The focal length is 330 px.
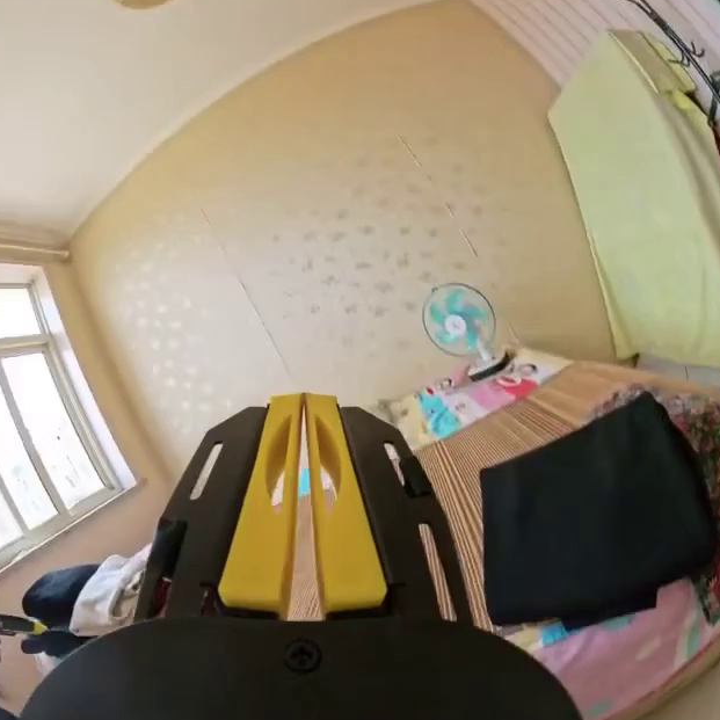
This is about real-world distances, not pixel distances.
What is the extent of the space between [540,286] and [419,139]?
1.300 meters

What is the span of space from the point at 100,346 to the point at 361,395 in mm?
2353

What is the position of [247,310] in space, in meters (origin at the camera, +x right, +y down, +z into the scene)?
(-0.794, -0.373, 2.236)

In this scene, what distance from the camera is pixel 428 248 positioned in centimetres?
214.0

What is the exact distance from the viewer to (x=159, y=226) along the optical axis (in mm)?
2210

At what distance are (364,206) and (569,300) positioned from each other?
5.109ft

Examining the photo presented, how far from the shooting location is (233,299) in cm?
223.4

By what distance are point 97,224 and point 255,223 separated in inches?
64.44

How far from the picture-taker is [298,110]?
206.9 cm

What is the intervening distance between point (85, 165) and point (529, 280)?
3.485 meters

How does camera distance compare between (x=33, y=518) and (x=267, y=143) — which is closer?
(x=33, y=518)

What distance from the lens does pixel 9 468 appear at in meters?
1.239

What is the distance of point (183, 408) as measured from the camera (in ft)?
7.630

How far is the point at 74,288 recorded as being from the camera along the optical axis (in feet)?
7.386

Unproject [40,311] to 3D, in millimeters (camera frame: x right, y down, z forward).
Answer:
(-2807, -562, 1982)

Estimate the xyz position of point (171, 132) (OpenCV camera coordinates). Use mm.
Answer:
(-1467, -2005, 2102)

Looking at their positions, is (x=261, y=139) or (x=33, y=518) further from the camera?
(x=261, y=139)

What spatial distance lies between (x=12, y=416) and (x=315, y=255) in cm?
254.4

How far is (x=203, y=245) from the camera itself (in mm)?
2208

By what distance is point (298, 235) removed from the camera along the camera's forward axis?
2174 millimetres
